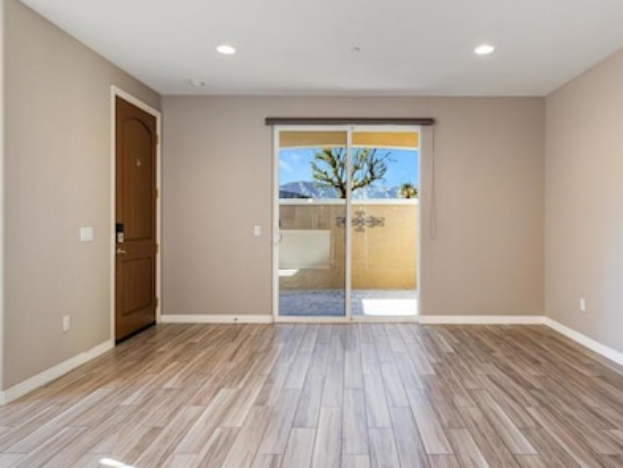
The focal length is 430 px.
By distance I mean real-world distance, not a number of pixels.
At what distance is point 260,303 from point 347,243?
1.28 m

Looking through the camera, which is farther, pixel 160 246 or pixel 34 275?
pixel 160 246

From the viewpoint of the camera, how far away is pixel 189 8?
313cm

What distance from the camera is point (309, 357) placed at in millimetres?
3925

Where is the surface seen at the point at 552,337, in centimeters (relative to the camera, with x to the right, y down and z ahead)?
(258, 110, 440)

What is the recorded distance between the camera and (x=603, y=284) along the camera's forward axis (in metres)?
3.79

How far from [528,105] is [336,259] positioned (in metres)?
2.99

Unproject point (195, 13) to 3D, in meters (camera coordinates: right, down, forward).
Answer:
(-0.83, -1.62, 3.20)

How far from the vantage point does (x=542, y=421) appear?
8.36 feet

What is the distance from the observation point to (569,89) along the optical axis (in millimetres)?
4381

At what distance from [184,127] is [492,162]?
374cm

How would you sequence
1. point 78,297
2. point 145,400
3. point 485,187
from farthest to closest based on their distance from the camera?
point 485,187, point 78,297, point 145,400

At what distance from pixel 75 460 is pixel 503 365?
10.1ft

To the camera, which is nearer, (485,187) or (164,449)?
(164,449)

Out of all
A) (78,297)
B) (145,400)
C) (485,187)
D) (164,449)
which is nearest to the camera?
(164,449)

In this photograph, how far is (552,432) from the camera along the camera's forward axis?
2.41 meters

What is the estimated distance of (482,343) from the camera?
4253 millimetres

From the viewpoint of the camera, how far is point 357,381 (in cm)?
331

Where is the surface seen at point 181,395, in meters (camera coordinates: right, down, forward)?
(-0.90, 1.13, 3.14)

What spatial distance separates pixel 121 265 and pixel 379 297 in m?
2.90

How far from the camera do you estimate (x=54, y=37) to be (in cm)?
351

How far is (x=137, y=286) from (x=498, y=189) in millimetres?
4283

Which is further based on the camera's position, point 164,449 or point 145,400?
point 145,400
